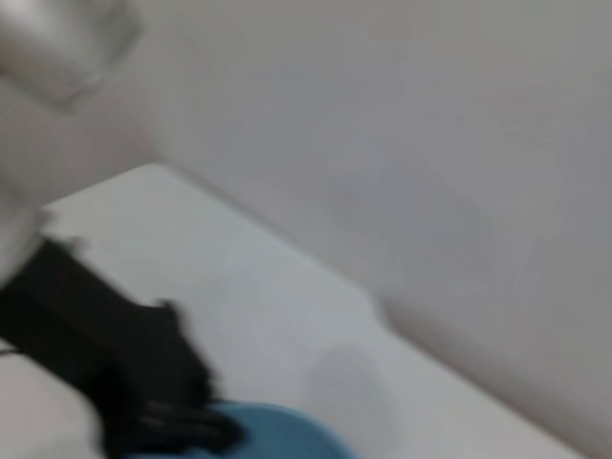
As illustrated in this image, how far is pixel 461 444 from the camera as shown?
417 mm

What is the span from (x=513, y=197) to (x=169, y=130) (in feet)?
1.371

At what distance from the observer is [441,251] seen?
0.444 metres

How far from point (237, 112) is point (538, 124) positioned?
0.299 m

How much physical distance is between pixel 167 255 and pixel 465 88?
34.1 centimetres

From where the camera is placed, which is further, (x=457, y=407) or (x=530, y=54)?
(x=457, y=407)

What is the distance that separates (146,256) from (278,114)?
0.197 meters

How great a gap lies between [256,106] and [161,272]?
18.1 cm

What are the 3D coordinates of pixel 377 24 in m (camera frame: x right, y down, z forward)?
(0.042, -0.134, 0.377)

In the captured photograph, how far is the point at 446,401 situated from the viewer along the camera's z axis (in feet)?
1.472

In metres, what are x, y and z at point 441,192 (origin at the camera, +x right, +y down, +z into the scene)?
(0.092, -0.027, 0.414)

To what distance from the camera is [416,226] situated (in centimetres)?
45.0

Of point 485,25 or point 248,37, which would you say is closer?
point 485,25

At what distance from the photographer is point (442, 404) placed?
0.445m

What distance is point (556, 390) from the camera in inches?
16.79

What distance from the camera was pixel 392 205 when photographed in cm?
45.8

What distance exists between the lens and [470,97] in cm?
35.5

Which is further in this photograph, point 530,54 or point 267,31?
point 267,31

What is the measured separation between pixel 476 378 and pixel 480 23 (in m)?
0.293

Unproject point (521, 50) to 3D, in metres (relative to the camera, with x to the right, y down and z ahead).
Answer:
(0.114, -0.098, 0.318)

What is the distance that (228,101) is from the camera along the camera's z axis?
1.807 feet
